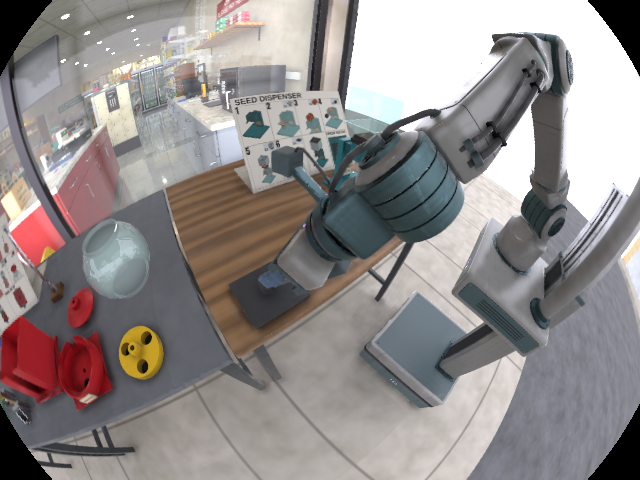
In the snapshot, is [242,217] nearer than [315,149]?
Yes

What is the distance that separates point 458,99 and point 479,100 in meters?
0.018

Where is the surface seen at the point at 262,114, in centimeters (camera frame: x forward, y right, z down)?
(56.9, -17.5, -38.3)

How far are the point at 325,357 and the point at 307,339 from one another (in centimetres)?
14.3

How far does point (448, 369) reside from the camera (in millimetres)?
738

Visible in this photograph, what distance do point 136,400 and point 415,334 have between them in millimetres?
1075

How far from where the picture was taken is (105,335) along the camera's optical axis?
26.1cm

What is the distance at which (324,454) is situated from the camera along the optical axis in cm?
67.0

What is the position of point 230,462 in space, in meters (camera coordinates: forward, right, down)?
(0.574, -0.429, 1.065)

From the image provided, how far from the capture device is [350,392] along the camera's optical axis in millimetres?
915

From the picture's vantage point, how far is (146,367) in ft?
0.822

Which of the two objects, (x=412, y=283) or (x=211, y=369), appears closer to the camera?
(x=211, y=369)

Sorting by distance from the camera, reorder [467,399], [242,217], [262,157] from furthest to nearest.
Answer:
[467,399] > [262,157] > [242,217]

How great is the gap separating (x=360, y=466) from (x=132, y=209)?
1457 mm

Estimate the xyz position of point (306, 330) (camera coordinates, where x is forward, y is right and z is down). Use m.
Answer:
(1.149, -0.076, 0.511)

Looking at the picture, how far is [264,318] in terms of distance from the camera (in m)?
0.349

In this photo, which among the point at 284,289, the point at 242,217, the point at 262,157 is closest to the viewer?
the point at 284,289

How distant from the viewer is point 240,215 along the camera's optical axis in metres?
0.544

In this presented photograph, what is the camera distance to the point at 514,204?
8.701 ft

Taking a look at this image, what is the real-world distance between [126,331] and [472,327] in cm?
178.1

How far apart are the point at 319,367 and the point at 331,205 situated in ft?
3.548

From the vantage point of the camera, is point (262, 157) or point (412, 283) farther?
point (412, 283)

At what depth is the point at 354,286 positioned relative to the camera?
4.541 ft
